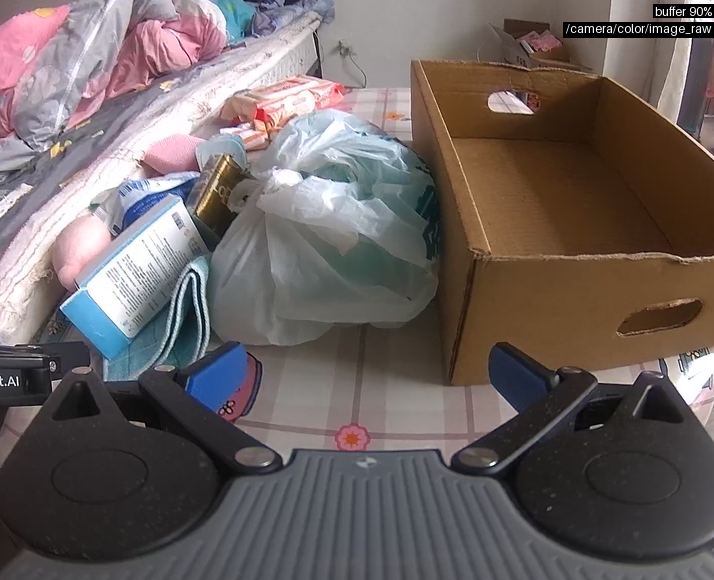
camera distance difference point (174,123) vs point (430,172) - 25.5 centimetres.
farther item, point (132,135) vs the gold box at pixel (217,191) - Point (132,135).
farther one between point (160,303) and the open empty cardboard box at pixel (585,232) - The open empty cardboard box at pixel (585,232).
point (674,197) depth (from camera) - 29.8 centimetres.
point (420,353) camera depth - 27.4 centimetres.
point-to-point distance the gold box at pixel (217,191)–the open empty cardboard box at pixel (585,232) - 37.4 centimetres.
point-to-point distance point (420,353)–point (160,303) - 22.2 centimetres.
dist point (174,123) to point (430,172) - 48.5 centimetres.
